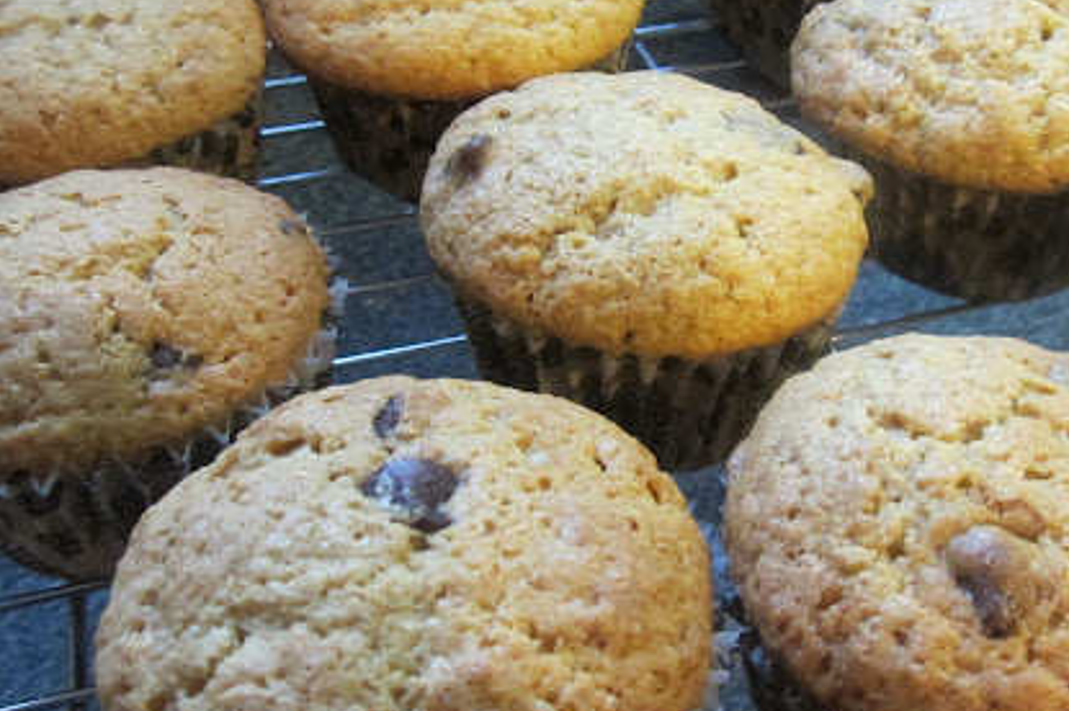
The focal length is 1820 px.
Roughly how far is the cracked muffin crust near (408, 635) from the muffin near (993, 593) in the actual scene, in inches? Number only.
3

